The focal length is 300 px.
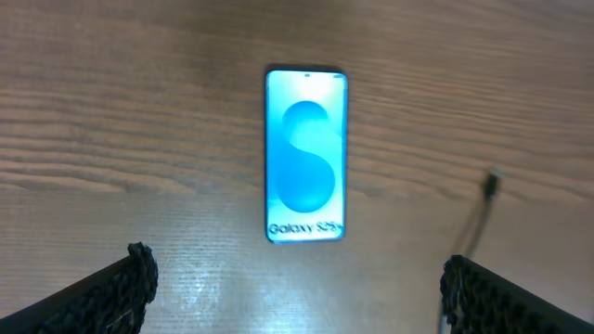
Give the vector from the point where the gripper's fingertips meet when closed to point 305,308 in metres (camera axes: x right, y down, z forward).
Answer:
(0.007, 0.105, 0.200)

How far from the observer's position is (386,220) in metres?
0.304

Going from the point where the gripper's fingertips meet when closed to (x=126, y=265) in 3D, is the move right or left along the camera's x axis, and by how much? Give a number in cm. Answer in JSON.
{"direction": "left", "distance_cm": 4.8}

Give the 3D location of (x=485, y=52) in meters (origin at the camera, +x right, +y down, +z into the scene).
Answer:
(0.193, -0.120, 0.310)

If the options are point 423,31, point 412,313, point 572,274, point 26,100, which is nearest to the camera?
point 26,100

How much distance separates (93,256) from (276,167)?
174 millimetres

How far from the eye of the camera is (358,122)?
0.290 meters

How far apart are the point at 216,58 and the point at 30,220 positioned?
0.204 meters

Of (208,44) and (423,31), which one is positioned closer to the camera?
(208,44)

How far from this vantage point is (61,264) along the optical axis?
0.252 m

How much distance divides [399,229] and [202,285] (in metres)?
0.199

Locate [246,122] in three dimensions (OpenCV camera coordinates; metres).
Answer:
(-0.048, -0.041, 0.270)

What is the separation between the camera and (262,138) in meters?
0.274

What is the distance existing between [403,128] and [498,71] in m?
0.125

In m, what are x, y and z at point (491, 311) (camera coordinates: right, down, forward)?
(0.048, 0.036, 0.074)

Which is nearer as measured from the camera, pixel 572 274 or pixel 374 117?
pixel 374 117

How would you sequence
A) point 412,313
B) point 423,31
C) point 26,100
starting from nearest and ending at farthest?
point 26,100, point 423,31, point 412,313

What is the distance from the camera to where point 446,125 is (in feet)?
1.011

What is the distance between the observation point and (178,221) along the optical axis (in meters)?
0.267

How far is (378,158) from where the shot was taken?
11.68 inches

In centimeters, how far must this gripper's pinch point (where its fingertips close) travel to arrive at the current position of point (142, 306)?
4.9

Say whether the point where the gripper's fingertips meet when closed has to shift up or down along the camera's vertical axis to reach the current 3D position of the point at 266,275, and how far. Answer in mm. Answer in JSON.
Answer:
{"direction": "down", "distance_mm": 68}

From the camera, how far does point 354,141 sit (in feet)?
0.954

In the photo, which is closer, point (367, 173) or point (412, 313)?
point (367, 173)

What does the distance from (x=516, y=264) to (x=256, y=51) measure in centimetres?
36.2

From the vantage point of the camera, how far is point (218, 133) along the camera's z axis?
267 mm

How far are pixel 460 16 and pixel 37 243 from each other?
440mm
